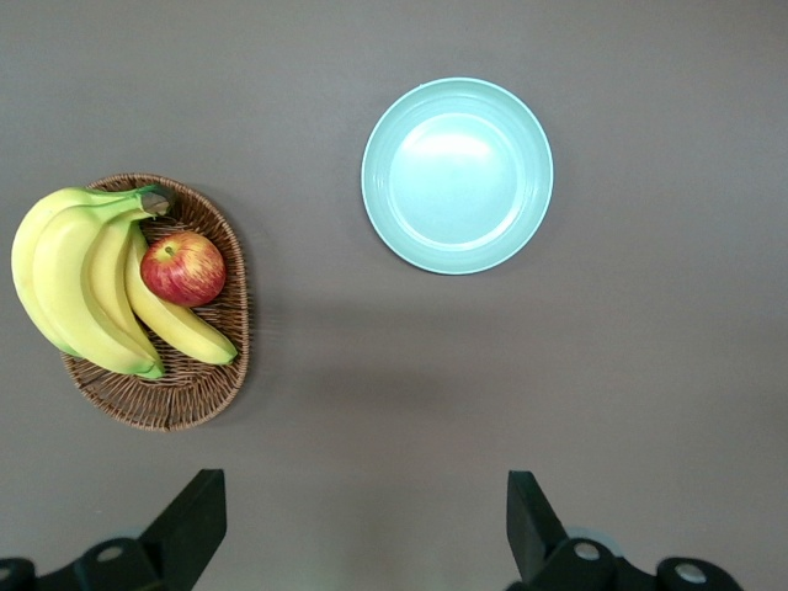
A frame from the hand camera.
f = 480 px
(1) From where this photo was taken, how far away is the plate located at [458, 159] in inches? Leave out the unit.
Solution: 19.8
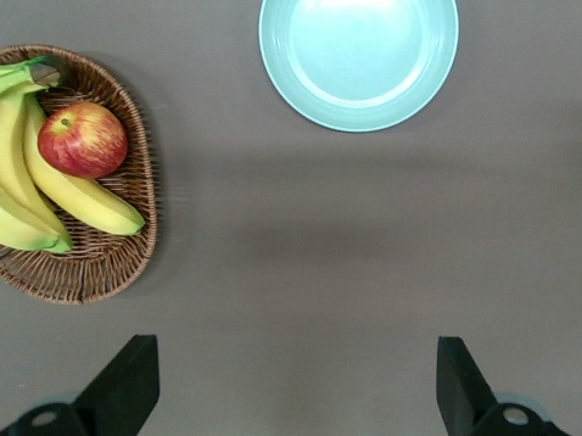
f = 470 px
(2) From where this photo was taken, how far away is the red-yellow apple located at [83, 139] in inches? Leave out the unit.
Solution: 17.3
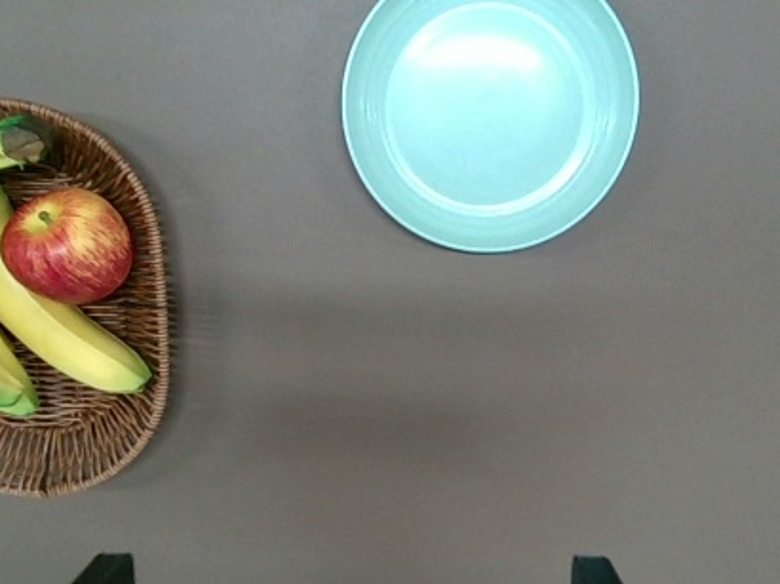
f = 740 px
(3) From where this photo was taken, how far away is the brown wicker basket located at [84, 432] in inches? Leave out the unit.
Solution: 21.4
